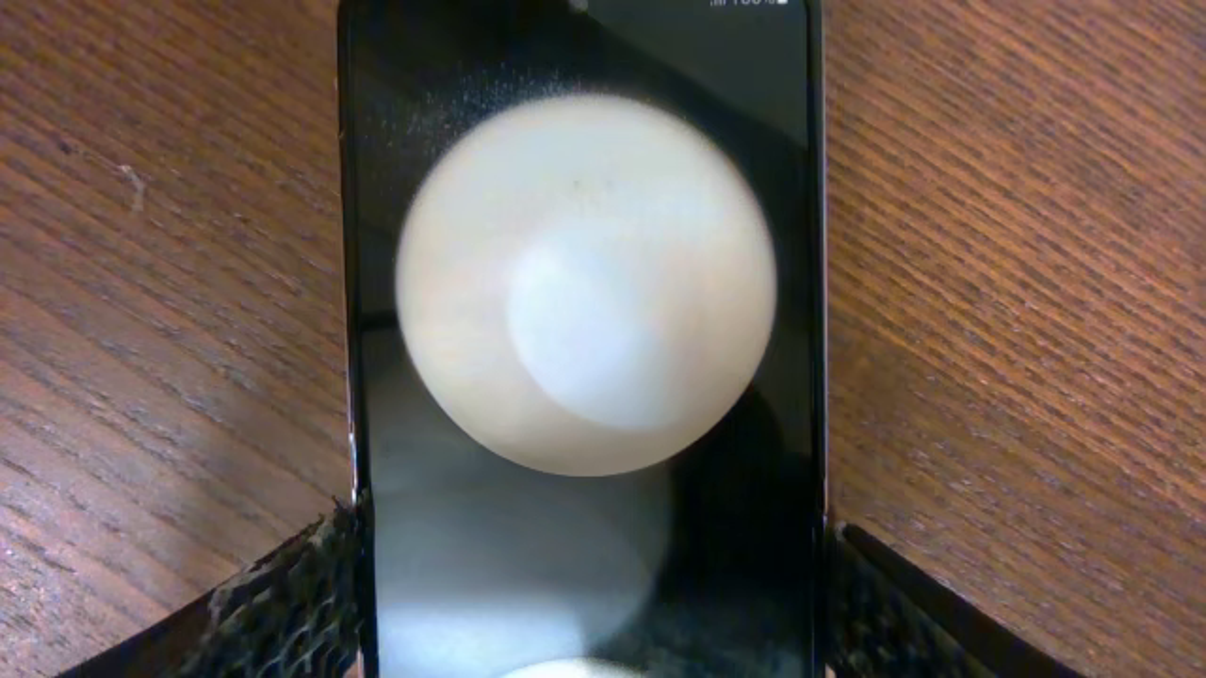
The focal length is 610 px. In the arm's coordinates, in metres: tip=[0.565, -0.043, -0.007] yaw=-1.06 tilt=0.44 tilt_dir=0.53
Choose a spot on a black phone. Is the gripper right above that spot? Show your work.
Black phone: pixel (643, 571)
Spot straight below the gripper: (598, 556)
Offset right in the image: about 0.007 m
Offset up in the image: about 0.002 m
Image right, in the arm's axes = (cos(yaw), sin(yaw)) = (cos(-1.06), sin(-1.06)) = (0.489, -0.872)
Image up, in the arm's axes = (-sin(yaw), cos(yaw)) = (0.872, 0.489)
Move = offset right * image right + offset up * image up = 0.007 * (0.489, -0.872) + 0.002 * (0.872, 0.489) = (0.005, -0.005) m
Target = tip + move = (0.565, -0.043) + (0.005, -0.005) = (0.570, -0.048) m
Length of the move = sqrt(0.005^2 + (-0.005)^2) = 0.007 m
Lined up (within 0.02 m)? 0.007 < 0.02, so yes
